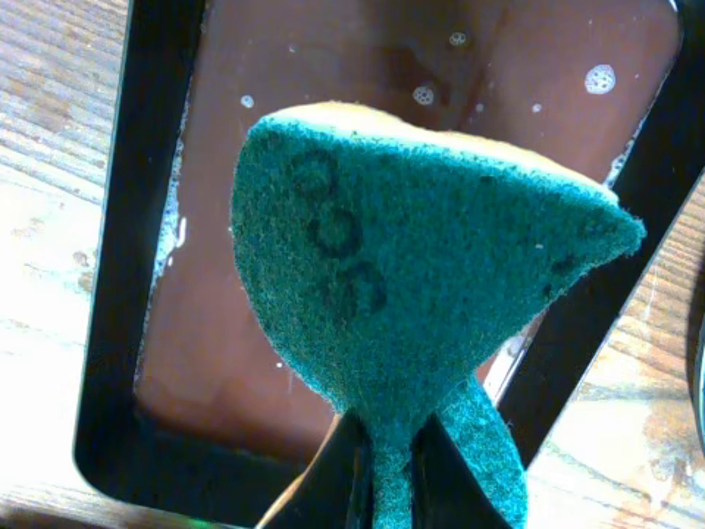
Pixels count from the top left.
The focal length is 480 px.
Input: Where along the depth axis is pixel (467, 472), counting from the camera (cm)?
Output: 6.7
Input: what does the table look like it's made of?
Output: light-coloured wood
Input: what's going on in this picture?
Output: a dark gripper is pinching a bent green scouring sponge above a black-rimmed tray with brownish liquid and some bubbles in it.
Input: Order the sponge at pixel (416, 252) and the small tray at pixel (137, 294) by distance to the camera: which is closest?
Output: sponge
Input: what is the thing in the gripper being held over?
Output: a dark tray with brownish liquid in it
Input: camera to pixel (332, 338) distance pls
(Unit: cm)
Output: 8.5
